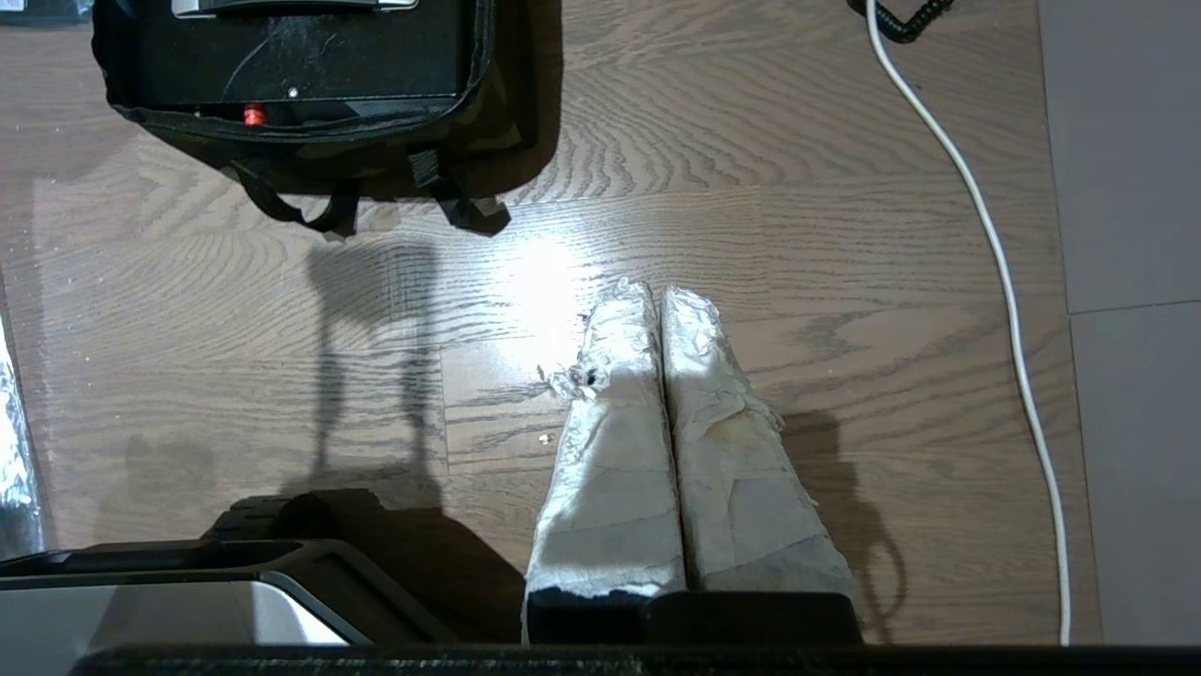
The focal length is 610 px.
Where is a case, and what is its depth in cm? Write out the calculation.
Pixel: (292, 57)
Opposite edges: (125, 118), (560, 118)
Span in the image = 560 - 125 = 435 px
Actual span ≈ 36.0 cm
Distance = focal length × actual span / span in the image = 610 × 36.0 / 435 = 50.5 cm
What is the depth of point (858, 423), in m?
0.57
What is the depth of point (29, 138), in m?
0.63
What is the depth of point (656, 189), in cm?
59.6
